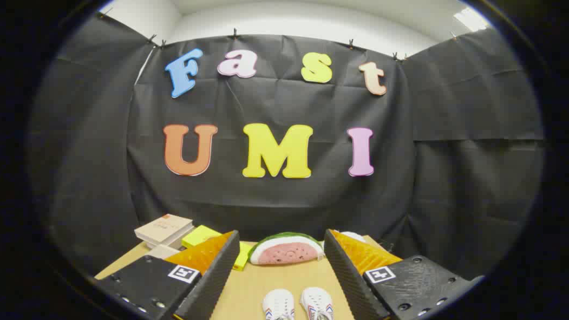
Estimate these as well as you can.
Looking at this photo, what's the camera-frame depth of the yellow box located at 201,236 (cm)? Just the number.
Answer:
57.7
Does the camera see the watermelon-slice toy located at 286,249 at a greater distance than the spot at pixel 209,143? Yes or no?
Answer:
No.
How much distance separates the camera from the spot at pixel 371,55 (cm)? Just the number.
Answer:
94.6
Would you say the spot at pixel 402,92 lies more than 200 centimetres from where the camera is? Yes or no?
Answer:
No.
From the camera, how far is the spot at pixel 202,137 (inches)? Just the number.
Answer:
33.6
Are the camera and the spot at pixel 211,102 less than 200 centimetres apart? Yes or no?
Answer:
Yes.
